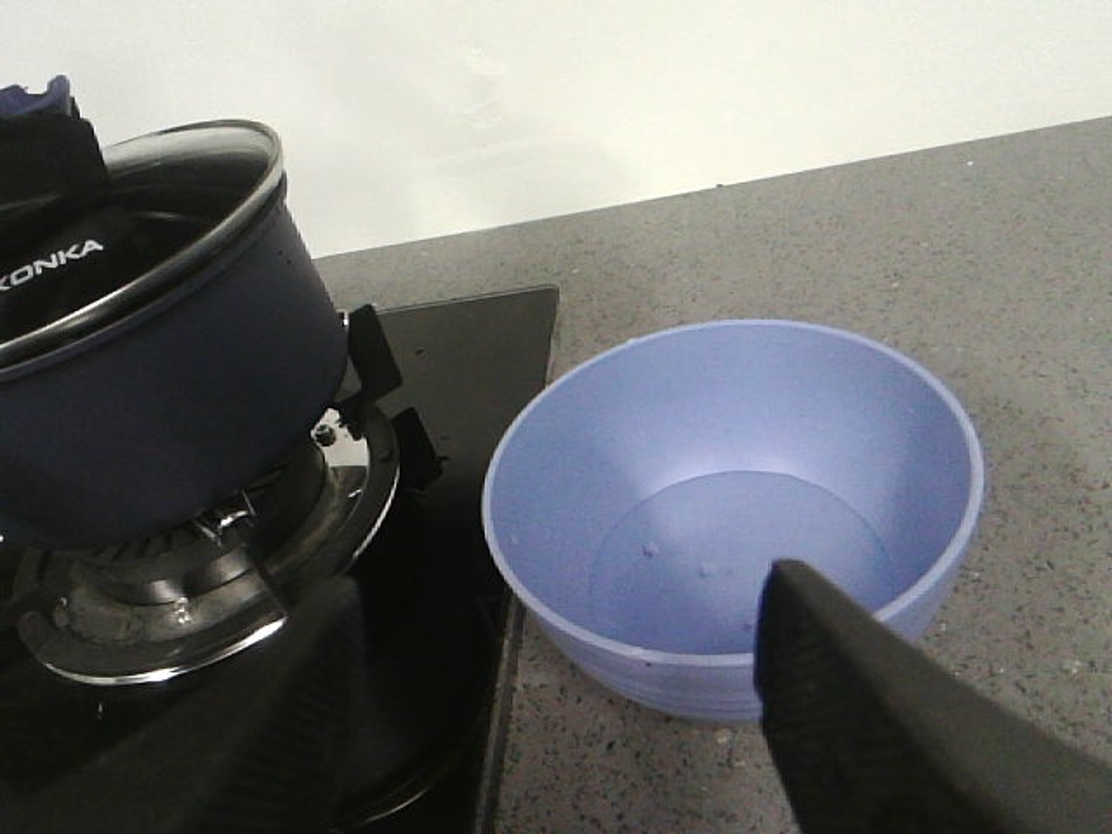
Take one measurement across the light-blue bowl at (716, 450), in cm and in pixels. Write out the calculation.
Real size ≈ 13.9 cm
Edge pixels: (530, 611), (952, 398)
Apparent size = √((952 − 530)² + (611 − 398)²) = 473 px
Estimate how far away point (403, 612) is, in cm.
33.3
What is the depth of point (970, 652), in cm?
27.0
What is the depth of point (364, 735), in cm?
29.3
